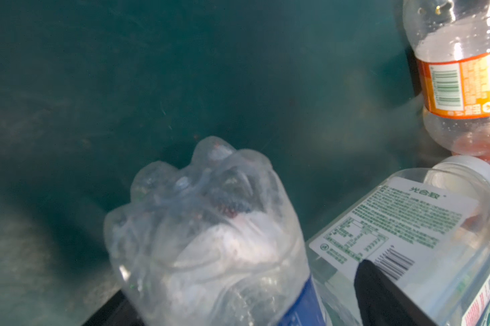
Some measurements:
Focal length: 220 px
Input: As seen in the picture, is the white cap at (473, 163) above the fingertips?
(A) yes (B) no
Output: (A)
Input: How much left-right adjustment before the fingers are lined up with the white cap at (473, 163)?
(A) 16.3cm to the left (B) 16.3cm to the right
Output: (B)
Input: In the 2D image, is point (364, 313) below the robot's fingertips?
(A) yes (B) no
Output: (A)
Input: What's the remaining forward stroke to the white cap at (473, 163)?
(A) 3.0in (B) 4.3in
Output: (A)
